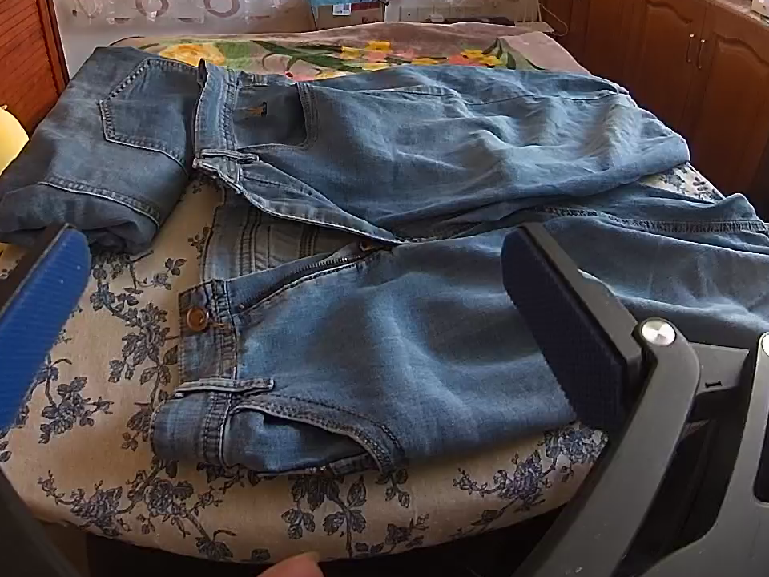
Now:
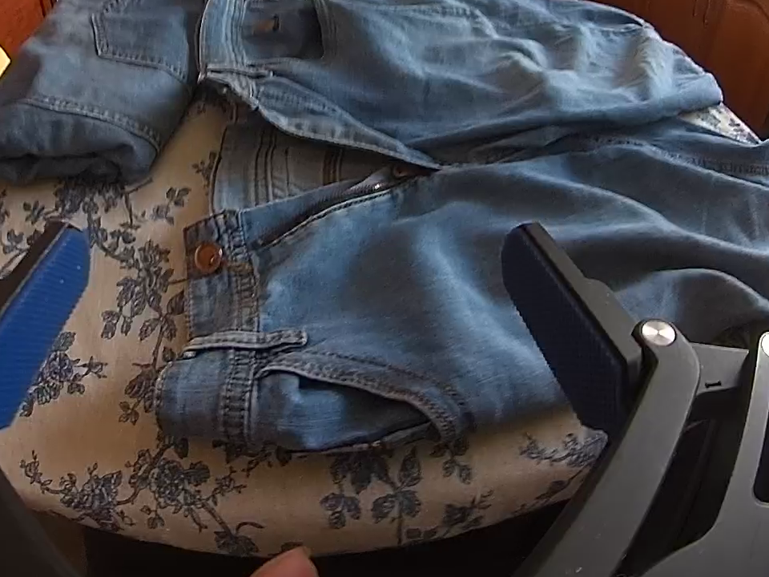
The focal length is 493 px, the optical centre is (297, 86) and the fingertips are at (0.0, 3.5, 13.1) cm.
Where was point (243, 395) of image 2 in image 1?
[219, 427]
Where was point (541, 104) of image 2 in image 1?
[498, 182]
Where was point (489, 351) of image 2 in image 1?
[421, 398]
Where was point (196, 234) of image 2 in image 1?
[189, 299]
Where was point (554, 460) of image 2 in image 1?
[485, 492]
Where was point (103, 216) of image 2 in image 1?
[111, 282]
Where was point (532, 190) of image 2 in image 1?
[482, 261]
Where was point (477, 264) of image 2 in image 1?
[425, 326]
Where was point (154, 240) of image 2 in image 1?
[154, 302]
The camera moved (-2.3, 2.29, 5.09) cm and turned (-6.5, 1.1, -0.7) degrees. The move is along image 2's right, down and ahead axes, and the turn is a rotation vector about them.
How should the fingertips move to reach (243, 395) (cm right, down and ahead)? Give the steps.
Same point in image 1: (219, 427)
Lens distortion: too large to triangulate
Depth by eye ~ 16.2 cm
Right of the camera ~ -2.1 cm
Down from the camera ~ 11.9 cm
From the fingertips = (right, down, depth) - fingertips = (-2.1, 11.9, 16.2) - (0.0, 3.5, 13.1) = (-2.1, 8.4, 3.1) cm
Between the fingers? no
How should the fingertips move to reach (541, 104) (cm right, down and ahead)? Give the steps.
Same point in image 1: (498, 182)
Lens distortion: too large to triangulate
Depth by eye ~ 31.9 cm
Right of the camera ~ 17.4 cm
Down from the camera ~ 1.3 cm
From the fingertips = (right, down, depth) - fingertips = (17.4, 1.3, 31.9) - (0.0, 3.5, 13.1) = (17.4, -2.2, 18.8) cm
Between the fingers? no
